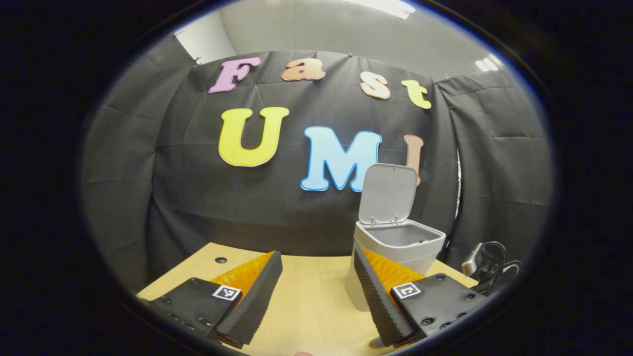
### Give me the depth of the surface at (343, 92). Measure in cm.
77.5

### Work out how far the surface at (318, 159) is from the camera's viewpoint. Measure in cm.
74.1

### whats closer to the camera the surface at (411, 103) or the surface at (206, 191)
surface at (206, 191)

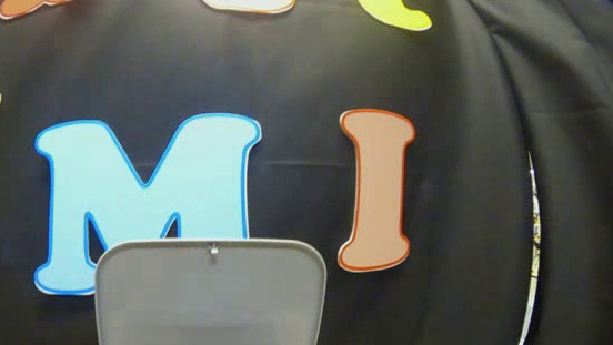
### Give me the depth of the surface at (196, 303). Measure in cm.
24.7

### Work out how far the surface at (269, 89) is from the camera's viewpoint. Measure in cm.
55.4

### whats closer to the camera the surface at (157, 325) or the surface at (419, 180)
surface at (157, 325)

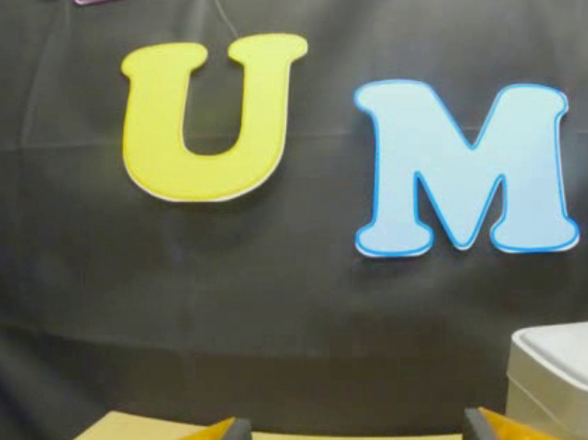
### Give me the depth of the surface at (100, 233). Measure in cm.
79.4

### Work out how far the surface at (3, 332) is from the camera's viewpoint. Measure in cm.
82.1

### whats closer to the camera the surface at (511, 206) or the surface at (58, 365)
surface at (511, 206)

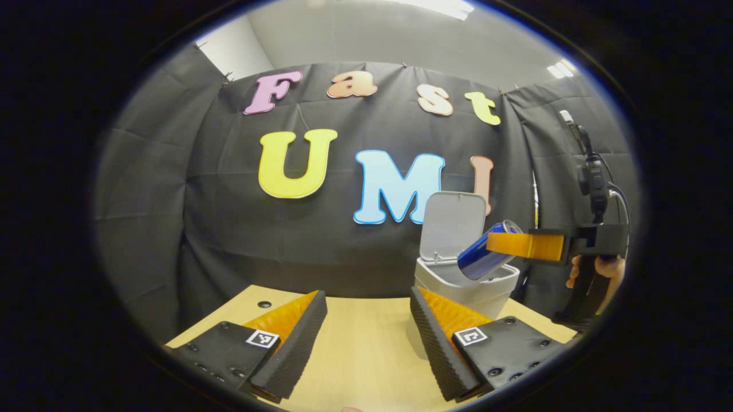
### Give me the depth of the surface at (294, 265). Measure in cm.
74.8

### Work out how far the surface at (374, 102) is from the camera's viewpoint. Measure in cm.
77.3

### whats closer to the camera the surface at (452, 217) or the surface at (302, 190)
surface at (452, 217)

